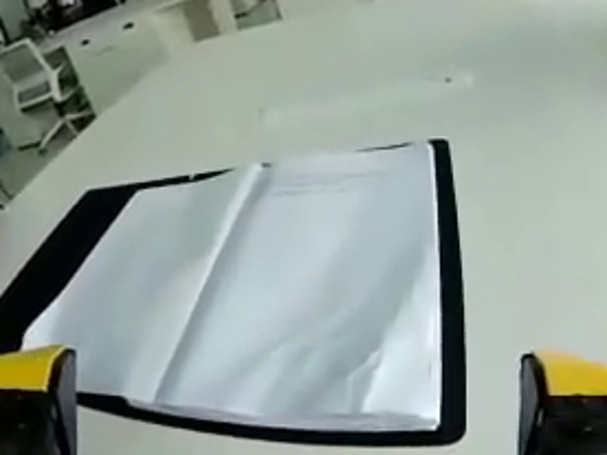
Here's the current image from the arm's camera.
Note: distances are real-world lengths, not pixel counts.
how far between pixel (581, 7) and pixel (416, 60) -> ~36.5 centimetres
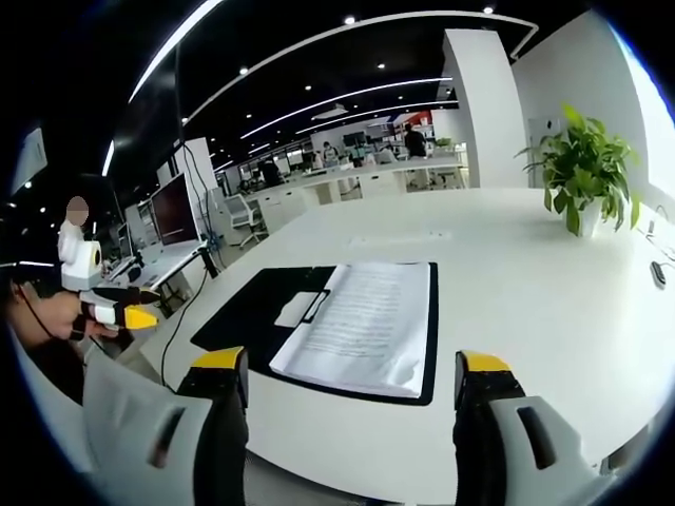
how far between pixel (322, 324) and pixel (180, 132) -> ~56.5 centimetres
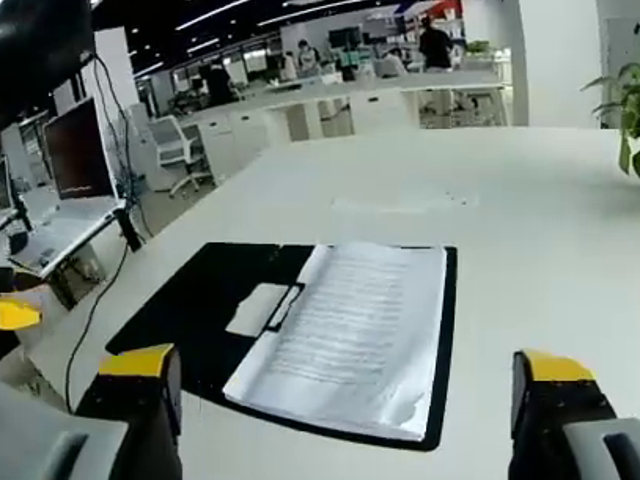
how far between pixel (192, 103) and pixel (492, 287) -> ~513.9 centimetres
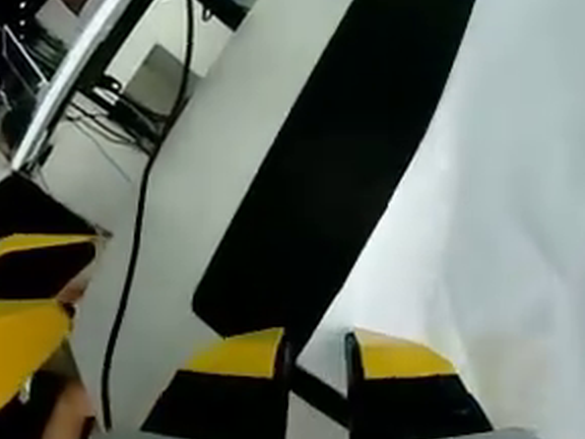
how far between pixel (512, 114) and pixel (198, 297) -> ~17.9 centimetres
